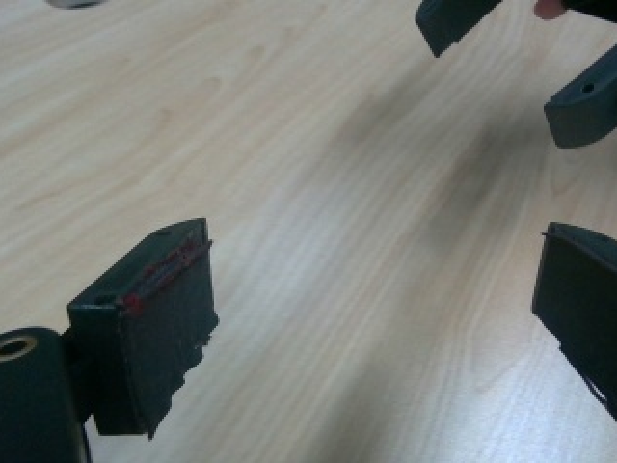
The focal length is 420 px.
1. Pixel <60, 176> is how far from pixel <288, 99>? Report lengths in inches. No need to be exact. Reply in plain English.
Somewhere around 5 in.
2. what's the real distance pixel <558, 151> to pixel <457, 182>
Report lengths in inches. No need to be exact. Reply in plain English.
Roughly 3 in.
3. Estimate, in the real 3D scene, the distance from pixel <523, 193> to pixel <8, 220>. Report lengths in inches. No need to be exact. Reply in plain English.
The distance is about 10 in.
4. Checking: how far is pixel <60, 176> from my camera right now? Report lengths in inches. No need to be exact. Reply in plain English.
I'd say 9 in.
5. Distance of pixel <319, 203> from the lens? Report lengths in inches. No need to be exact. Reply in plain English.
Pixel <319, 203> sits about 9 in away.
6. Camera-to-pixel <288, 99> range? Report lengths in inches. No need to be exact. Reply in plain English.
The camera is 11 in from pixel <288, 99>.
